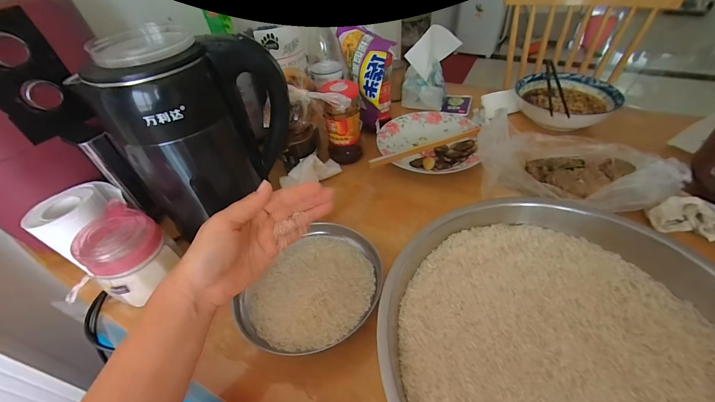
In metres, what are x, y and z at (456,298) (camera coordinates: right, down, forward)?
(0.098, 0.096, 0.306)

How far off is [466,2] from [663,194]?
235.7cm

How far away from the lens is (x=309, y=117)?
0.467 m

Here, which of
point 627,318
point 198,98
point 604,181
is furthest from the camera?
point 604,181

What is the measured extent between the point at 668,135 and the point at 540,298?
0.505 meters

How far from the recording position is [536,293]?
314mm

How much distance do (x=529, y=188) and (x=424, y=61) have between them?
339mm

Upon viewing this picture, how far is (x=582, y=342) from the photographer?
0.931 ft

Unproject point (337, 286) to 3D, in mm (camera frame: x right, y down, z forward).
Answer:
(-23, 97, 348)

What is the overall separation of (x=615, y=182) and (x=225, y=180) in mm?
523

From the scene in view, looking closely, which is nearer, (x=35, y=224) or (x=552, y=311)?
(x=552, y=311)

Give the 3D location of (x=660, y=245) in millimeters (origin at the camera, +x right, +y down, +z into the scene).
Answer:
(273, 40, 278)

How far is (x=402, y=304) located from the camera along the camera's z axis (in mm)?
277

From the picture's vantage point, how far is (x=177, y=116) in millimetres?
319

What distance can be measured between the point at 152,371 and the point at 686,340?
428mm

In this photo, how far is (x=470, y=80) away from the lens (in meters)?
2.122

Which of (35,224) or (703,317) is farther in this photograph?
(35,224)

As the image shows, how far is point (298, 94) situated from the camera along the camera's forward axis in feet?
1.483

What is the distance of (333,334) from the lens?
1.040 feet

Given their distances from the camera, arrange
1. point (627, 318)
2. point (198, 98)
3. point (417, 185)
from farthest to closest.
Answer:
1. point (417, 185)
2. point (198, 98)
3. point (627, 318)

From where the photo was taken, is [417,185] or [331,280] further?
[417,185]

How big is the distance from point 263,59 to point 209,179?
170 millimetres

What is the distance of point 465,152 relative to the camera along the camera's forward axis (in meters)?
0.520
